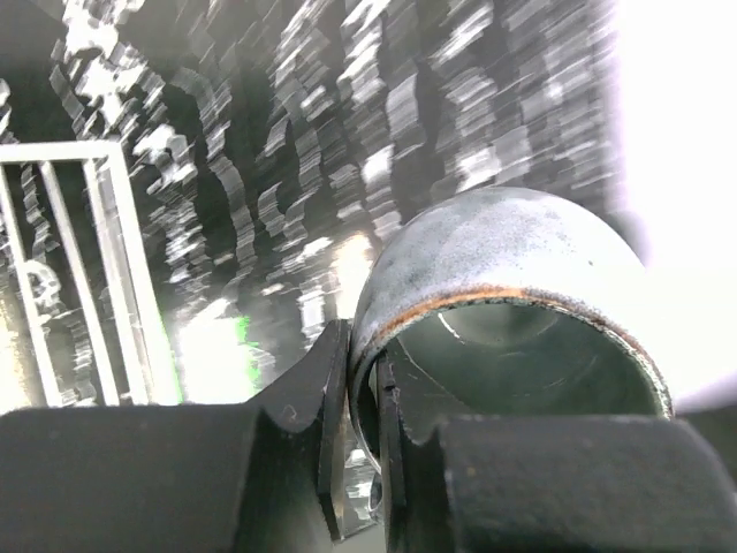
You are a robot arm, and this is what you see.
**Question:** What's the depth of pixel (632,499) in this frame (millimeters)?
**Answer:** 30

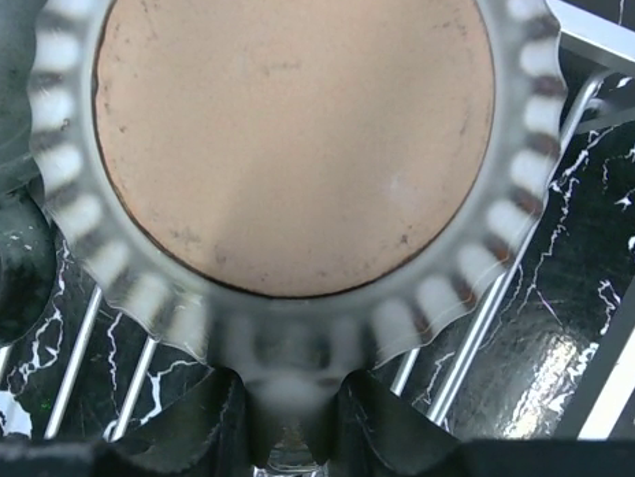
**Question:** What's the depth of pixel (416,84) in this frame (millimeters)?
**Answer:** 82

